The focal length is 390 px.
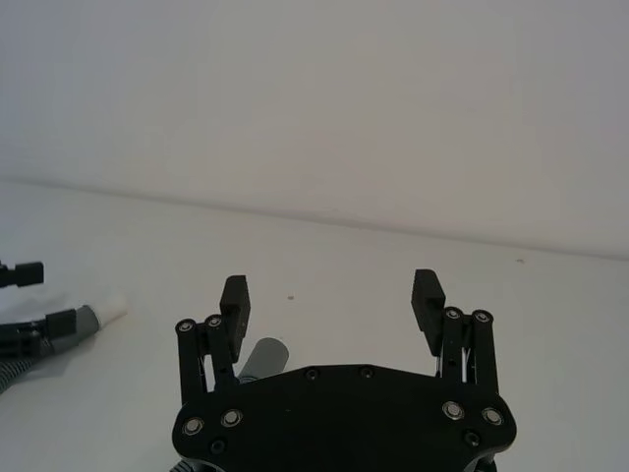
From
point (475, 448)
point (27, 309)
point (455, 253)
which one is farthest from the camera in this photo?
point (455, 253)

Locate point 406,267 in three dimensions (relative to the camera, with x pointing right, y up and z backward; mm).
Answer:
(98, -35, -421)

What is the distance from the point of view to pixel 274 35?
403 millimetres

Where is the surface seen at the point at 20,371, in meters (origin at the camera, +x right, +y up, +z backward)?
(-0.222, -0.102, -0.287)

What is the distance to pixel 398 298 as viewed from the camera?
1.242 feet

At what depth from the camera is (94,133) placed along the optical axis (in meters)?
0.518

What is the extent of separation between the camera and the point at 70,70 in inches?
18.74

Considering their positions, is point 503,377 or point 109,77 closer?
point 503,377

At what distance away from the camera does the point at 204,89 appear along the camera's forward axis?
1.485ft

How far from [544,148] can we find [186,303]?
1.317 ft

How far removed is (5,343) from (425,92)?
427mm

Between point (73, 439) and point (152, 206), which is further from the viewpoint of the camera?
point (152, 206)

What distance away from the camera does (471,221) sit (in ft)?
1.542

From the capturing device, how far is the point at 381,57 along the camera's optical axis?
393 millimetres

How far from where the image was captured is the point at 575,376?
310 millimetres

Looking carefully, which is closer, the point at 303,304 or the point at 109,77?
the point at 303,304

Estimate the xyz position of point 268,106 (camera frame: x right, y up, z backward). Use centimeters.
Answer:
(-5.5, 14.9, -44.7)

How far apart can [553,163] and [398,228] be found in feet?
0.610

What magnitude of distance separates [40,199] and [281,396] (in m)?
0.559

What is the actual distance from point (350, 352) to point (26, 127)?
1.795 ft

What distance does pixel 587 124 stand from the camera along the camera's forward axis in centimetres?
39.0

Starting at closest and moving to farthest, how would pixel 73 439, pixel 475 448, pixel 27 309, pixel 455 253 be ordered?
pixel 475 448 → pixel 73 439 → pixel 27 309 → pixel 455 253

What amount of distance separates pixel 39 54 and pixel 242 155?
27.8 centimetres
